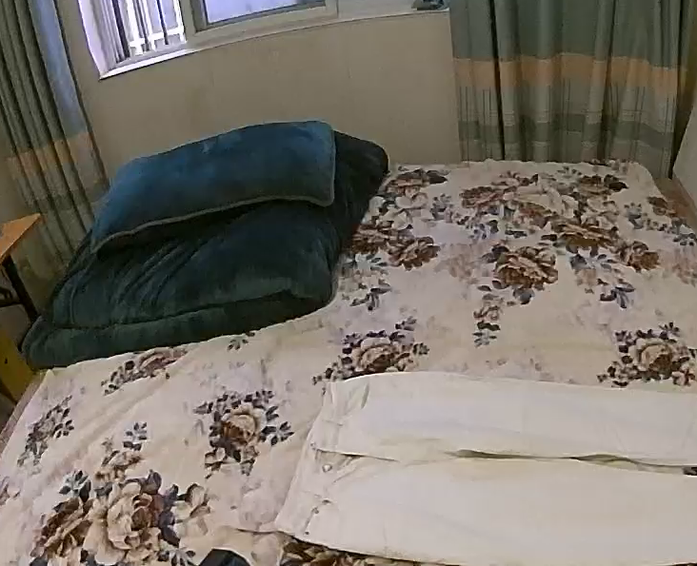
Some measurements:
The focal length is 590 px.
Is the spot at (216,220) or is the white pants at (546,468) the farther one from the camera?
The spot at (216,220) is the more distant one.

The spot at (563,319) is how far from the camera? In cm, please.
It's about 108.2 cm away.

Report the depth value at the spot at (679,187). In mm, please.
The spot at (679,187) sits about 1521 mm away.

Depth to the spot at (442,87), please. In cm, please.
Maybe 178.8 cm.

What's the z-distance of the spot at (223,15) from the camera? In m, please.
The depth is 1.920 m.

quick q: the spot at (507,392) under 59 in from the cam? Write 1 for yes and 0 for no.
1

